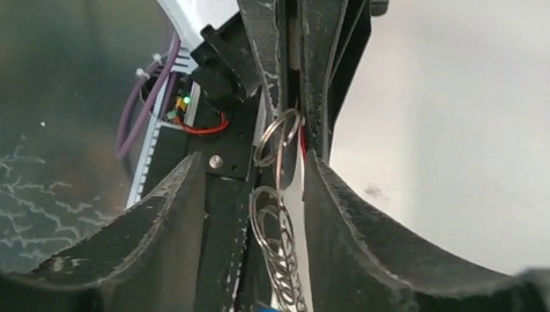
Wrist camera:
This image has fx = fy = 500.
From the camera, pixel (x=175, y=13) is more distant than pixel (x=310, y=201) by 31 centimeters.
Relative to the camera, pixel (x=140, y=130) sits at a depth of 55 centimeters.
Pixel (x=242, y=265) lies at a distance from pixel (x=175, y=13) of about 26 centimeters.
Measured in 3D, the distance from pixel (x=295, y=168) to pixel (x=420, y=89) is 47 centimeters.
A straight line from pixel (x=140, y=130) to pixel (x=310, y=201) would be 46 centimeters long.
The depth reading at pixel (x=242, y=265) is 52 centimeters.
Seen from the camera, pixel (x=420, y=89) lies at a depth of 61 centimeters.
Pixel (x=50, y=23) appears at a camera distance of 59 centimeters.
